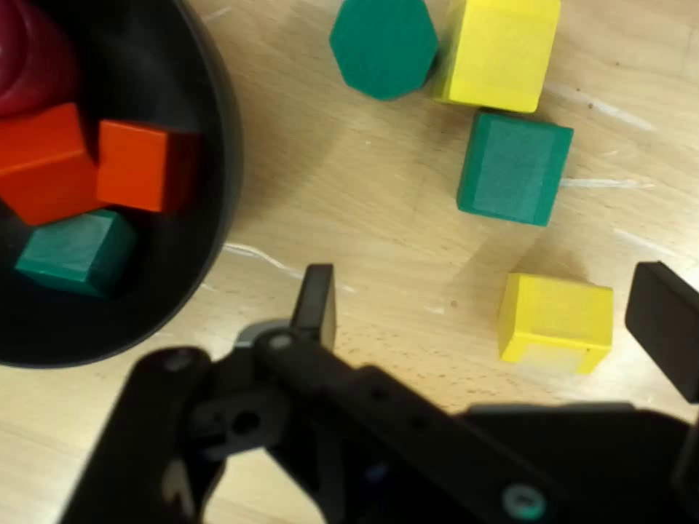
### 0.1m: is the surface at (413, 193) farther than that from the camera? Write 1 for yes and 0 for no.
1

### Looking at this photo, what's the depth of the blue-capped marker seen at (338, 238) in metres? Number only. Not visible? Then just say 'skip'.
skip

